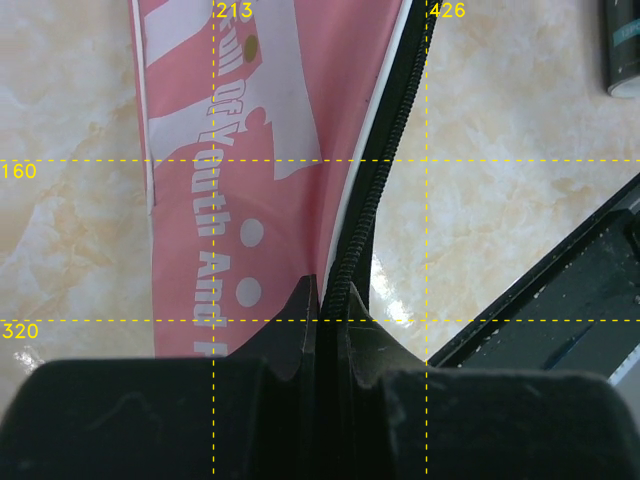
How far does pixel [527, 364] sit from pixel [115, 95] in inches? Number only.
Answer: 15.1
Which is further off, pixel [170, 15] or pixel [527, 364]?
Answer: pixel [527, 364]
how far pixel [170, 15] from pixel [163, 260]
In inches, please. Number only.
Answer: 6.0
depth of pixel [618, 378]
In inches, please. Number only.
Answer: 14.7
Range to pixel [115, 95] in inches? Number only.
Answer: 9.7
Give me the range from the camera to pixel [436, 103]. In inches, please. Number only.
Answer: 12.8
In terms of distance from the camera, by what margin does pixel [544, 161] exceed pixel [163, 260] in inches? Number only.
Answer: 5.1
